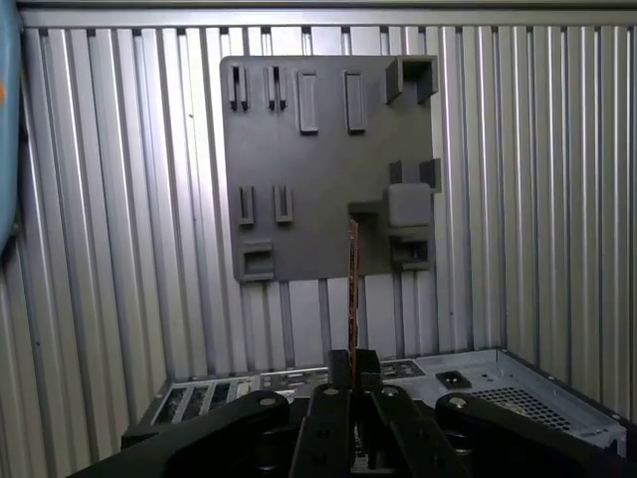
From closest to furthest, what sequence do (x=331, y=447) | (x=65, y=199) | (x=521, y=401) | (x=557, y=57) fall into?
(x=331, y=447), (x=521, y=401), (x=65, y=199), (x=557, y=57)

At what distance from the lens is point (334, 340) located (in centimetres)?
40.7

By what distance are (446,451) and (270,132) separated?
0.338 m

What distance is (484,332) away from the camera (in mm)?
430

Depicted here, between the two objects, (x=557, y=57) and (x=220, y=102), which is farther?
(x=557, y=57)

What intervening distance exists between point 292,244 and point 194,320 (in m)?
0.122

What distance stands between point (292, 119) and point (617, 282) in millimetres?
410

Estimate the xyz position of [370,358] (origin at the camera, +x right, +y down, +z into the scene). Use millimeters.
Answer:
(20, 44, 151)

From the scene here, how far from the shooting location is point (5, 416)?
37.3 centimetres

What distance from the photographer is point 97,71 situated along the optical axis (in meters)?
0.361

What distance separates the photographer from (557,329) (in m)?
0.441

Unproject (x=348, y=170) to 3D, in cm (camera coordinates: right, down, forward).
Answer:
(2.9, -7.2, 38.9)

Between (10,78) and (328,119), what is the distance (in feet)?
0.896

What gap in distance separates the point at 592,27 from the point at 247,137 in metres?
0.392

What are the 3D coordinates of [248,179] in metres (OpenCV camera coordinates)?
(-0.068, -0.061, 0.377)

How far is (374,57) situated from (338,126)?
0.077 metres

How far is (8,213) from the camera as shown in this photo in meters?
0.332

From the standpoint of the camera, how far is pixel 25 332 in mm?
369

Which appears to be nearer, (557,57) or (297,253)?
(297,253)

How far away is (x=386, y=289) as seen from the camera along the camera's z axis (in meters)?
0.411

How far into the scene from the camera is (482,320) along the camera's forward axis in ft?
1.405

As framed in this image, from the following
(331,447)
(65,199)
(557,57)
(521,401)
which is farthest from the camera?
(557,57)

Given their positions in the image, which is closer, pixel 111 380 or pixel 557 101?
pixel 111 380
